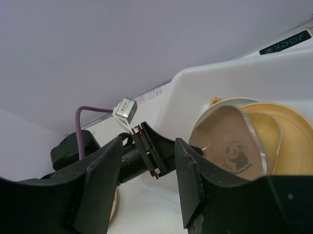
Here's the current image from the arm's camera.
Determine the axial distance between the fingertips and the beige plate at column 230, row 146.
0.085 meters.

What's the horizontal offset of the beige plate at column 230, row 146 from the tool tip in this view?
Right: 0.127 meters.

